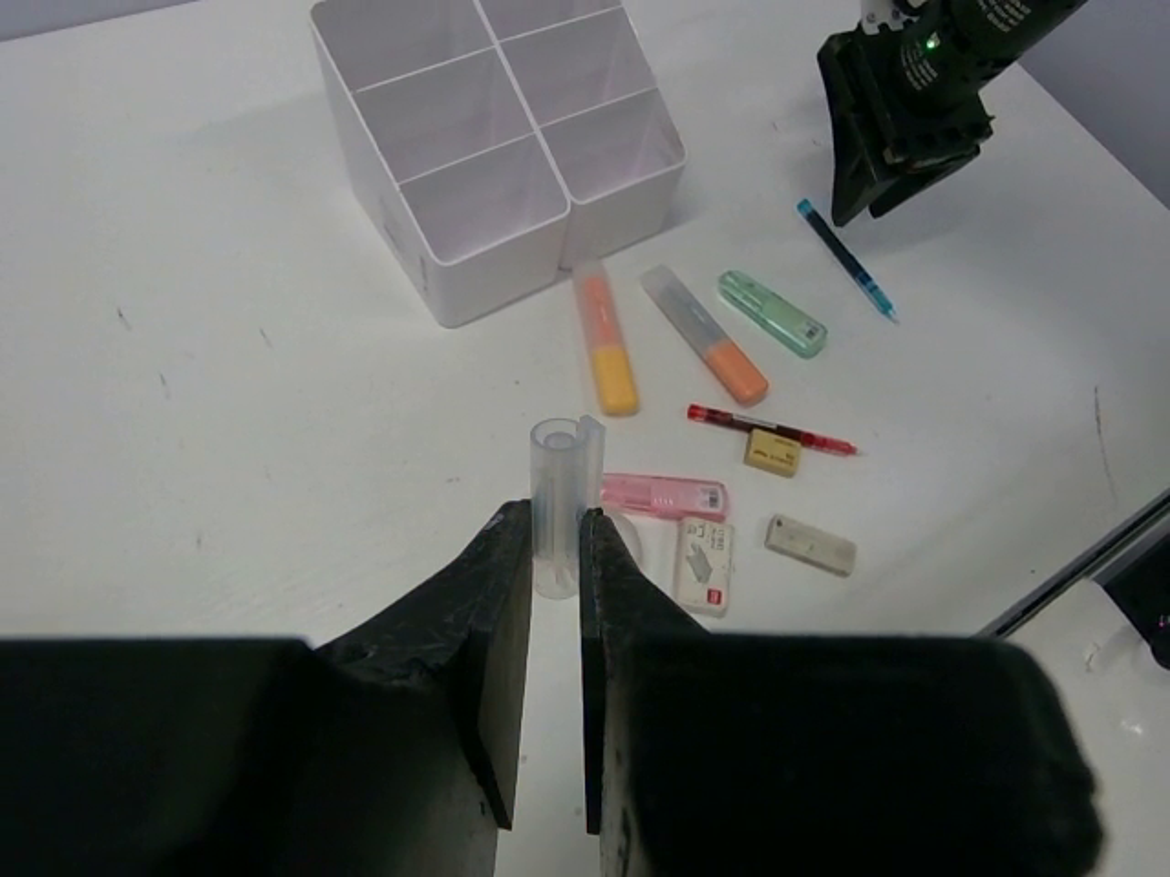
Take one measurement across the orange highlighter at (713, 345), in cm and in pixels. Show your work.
Real span ≈ 12.1 cm
Edges: (649, 270), (759, 399)
Apparent span = √((759 − 649)² + (399 − 270)²) = 170 px
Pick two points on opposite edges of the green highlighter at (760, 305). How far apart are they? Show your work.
Real span ≈ 8.7 cm
Edges: (719, 278), (822, 348)
Apparent span = √((822 − 719)² + (348 − 278)²) = 125 px
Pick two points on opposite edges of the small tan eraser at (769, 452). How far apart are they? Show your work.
Real span ≈ 3.3 cm
Edges: (749, 446), (797, 461)
Apparent span = √((797 − 749)² + (461 − 446)²) = 50 px
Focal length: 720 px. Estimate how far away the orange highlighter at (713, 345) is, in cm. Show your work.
Distance = focal length × real span ÷ apparent span = 720 × 12.1 ÷ 170 = 51.2 cm
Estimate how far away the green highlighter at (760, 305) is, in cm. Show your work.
Distance = focal length × real span ÷ apparent span = 720 × 8.7 ÷ 125 = 50.1 cm
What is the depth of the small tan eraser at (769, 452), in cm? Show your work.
Distance = focal length × real span ÷ apparent span = 720 × 3.3 ÷ 50 = 47.5 cm
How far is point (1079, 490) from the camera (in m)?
0.493
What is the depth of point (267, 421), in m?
0.428
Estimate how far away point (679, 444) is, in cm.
46.2
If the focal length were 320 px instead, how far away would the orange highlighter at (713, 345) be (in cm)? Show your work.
Distance = focal length × real span ÷ apparent span = 320 × 12.1 ÷ 170 = 22.8 cm
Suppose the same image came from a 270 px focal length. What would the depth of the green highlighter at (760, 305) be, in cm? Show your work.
Distance = focal length × real span ÷ apparent span = 270 × 8.7 ÷ 125 = 18.8 cm
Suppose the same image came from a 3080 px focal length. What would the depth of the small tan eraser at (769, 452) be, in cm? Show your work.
Distance = focal length × real span ÷ apparent span = 3080 × 3.3 ÷ 50 = 203.3 cm
